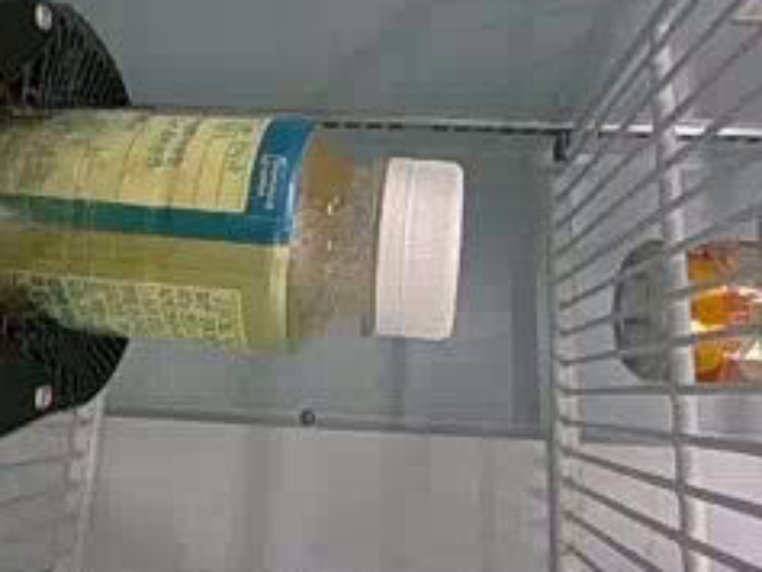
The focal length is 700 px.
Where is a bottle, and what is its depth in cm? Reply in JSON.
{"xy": [197, 229], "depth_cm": 13.2}
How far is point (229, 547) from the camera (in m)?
0.405
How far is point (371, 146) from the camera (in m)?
0.482
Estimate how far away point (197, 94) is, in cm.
42.5
